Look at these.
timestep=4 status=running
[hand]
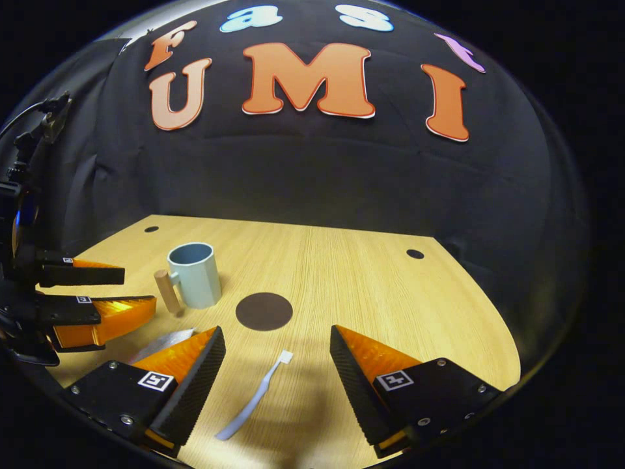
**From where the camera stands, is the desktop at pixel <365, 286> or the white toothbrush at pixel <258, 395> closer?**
white toothbrush

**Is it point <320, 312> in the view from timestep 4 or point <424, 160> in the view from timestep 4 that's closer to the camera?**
point <320, 312> in the view from timestep 4

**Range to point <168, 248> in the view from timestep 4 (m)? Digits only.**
0.460

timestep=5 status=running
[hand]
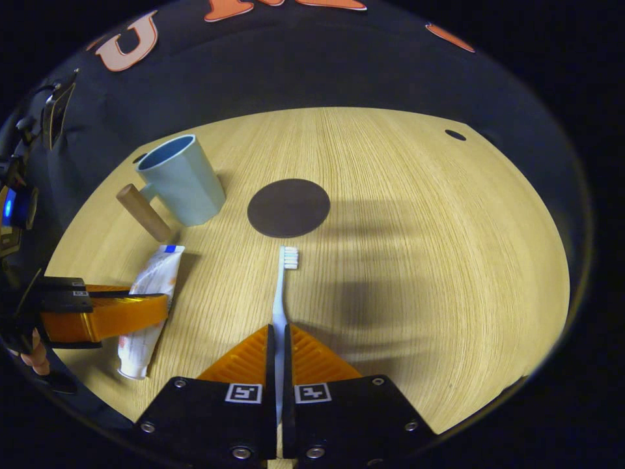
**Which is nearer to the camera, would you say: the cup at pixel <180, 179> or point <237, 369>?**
point <237, 369>

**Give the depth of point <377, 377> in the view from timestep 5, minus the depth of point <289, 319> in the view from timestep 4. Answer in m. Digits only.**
-0.219

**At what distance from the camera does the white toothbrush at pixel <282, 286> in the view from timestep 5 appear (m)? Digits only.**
0.166

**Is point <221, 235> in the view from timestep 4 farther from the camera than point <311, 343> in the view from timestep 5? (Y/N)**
Y

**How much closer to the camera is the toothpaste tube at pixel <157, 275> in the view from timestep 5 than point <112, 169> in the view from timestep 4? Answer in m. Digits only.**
0.355

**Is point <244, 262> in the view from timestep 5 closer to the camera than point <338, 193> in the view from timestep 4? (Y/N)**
Y

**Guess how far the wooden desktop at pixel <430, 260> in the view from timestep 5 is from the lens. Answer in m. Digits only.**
0.178

